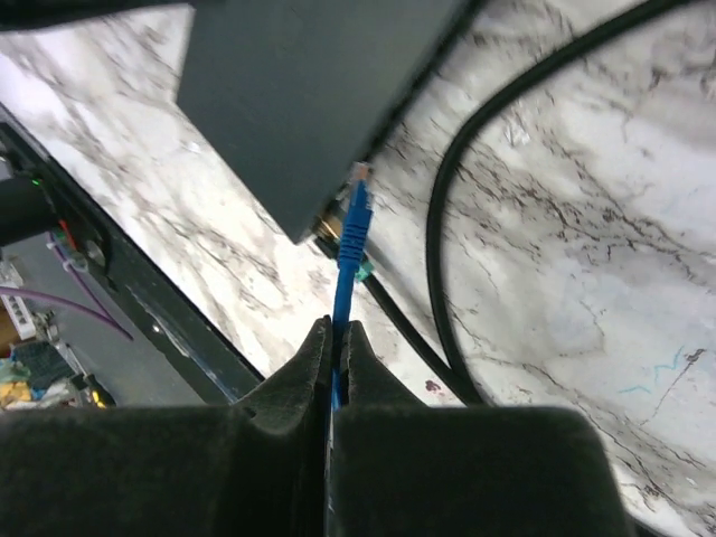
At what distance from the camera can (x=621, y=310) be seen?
15.7cm

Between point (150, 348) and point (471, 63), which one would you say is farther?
point (150, 348)

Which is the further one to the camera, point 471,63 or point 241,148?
point 241,148

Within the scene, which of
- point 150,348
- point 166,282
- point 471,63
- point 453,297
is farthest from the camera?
point 150,348

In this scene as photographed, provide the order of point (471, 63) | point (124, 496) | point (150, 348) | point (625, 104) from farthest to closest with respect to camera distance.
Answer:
point (150, 348) → point (471, 63) → point (625, 104) → point (124, 496)

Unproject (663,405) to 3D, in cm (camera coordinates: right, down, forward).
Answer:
(11.3, 5.0, 16.2)

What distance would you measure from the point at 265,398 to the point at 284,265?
7.65 inches

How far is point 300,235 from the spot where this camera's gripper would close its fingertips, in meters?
0.073

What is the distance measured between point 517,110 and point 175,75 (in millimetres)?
202

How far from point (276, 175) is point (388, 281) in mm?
75

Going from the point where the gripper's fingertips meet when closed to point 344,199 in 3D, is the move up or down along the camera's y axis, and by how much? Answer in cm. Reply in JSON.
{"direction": "up", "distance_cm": 5.1}

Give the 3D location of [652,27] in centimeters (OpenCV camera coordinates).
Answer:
(7.9, -6.6, 11.8)

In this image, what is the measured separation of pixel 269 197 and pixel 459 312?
0.105 meters

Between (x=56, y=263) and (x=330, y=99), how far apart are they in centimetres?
59.8

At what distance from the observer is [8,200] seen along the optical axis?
41.8cm

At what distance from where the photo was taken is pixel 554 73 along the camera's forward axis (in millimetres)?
137

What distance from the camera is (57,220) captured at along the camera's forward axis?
45.9 cm

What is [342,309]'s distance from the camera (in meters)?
0.146

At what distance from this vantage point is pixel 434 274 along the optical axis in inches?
7.77

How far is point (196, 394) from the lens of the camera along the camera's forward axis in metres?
0.479

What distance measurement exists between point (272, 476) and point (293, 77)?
15.5 cm

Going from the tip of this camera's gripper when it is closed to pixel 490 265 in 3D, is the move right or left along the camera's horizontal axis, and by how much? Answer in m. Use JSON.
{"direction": "right", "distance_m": 0.059}

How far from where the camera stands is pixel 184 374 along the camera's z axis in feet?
1.537

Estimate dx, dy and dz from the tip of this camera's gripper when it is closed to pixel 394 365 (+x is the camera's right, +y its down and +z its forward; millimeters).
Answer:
(24, 34, 99)

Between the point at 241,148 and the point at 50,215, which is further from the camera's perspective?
the point at 50,215

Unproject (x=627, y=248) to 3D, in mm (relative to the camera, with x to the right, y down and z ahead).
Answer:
(90, -8, 147)

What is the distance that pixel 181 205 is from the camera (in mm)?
317
